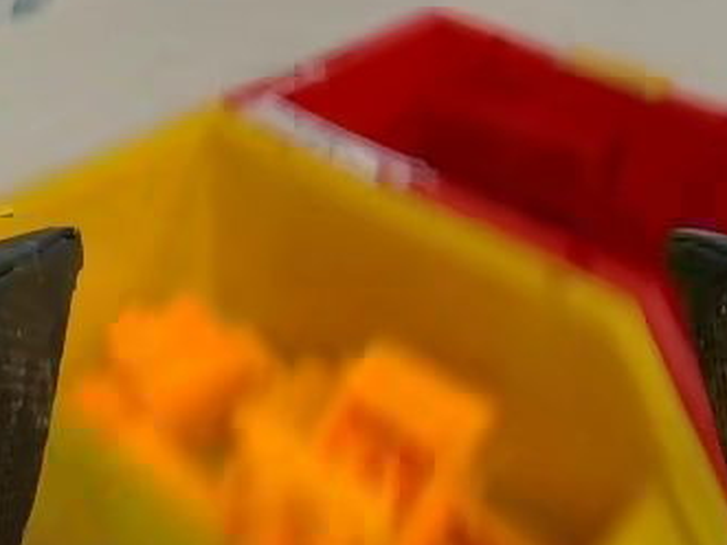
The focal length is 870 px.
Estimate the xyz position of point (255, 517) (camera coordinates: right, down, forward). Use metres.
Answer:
(-0.023, 0.052, 0.191)

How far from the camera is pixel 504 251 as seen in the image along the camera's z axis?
0.21 m

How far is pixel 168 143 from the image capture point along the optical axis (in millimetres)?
237

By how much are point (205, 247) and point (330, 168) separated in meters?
0.05

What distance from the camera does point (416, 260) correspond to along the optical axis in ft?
0.72

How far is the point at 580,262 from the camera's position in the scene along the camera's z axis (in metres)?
0.21

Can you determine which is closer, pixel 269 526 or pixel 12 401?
pixel 12 401

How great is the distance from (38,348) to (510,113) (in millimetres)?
246

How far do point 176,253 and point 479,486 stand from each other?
10.5 centimetres

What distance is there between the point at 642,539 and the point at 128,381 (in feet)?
0.42

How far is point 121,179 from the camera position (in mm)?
228

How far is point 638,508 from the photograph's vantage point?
0.626ft

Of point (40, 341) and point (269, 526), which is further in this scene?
point (269, 526)

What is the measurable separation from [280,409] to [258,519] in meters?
0.03

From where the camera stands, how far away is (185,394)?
0.23 metres

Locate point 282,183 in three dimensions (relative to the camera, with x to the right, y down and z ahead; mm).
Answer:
(-23, -25, 240)

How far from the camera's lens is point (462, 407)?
206 mm

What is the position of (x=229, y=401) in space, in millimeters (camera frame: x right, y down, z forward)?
(-37, 35, 240)

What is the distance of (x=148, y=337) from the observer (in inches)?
9.48

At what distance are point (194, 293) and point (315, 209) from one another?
52 millimetres
